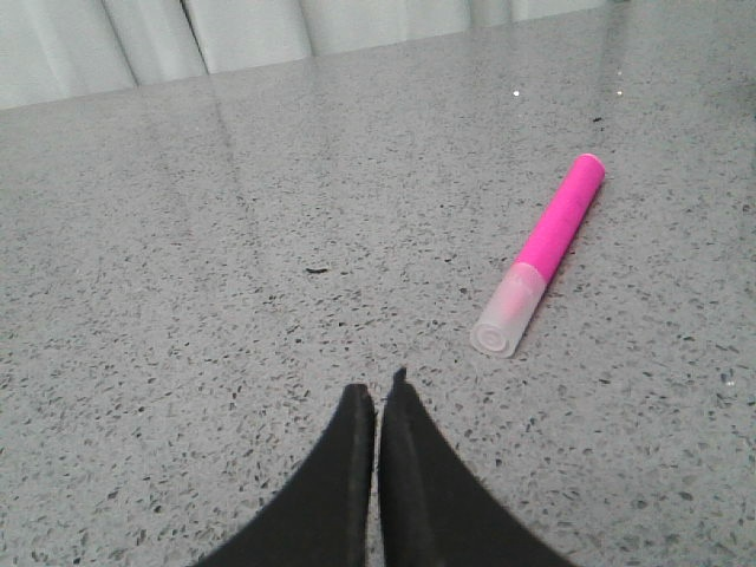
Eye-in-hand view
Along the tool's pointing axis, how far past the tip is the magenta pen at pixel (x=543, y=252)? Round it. The magenta pen at pixel (x=543, y=252) is 4 in ahead.
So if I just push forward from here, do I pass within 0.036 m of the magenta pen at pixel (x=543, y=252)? No
